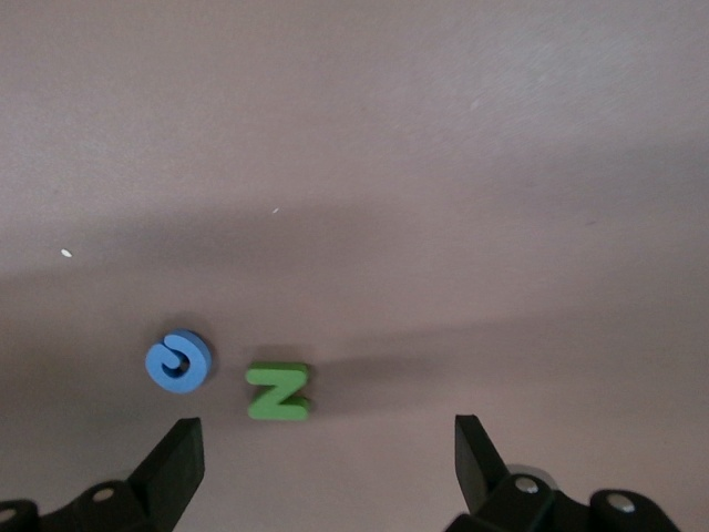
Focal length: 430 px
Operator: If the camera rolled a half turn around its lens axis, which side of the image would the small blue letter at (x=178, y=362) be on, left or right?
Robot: Right
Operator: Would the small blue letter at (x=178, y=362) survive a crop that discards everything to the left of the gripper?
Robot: No
